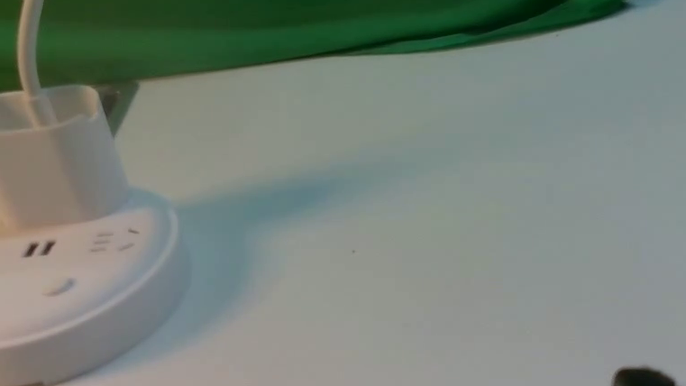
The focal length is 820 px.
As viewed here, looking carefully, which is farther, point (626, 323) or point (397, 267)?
point (397, 267)

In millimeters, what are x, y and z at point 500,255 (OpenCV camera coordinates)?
(78, 31, 400)

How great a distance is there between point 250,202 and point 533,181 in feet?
0.541

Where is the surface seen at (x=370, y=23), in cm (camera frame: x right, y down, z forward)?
(2.1, -13.3, 64.6)

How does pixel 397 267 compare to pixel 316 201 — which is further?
pixel 316 201

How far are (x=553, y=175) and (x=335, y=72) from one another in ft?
0.748

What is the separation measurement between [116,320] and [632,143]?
29.8 cm

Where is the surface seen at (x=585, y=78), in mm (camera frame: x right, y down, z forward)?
(166, -79, 549)

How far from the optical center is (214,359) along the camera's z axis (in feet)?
1.231

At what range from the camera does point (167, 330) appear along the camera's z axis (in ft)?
1.307

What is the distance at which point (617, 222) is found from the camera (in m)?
0.406

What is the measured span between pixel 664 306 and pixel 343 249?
0.163 metres

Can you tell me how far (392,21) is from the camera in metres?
0.643

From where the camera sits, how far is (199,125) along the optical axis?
58.6 cm

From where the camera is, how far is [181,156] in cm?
54.9

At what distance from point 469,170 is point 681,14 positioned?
26.3cm

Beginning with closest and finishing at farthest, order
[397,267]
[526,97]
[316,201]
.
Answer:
[397,267] < [316,201] < [526,97]

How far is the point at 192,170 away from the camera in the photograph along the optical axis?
52.9cm

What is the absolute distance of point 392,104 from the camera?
565 millimetres

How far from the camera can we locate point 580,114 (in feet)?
1.666

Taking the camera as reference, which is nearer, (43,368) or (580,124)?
(43,368)

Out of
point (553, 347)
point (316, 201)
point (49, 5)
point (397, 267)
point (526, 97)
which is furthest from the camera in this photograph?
point (49, 5)

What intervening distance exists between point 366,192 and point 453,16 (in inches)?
8.88
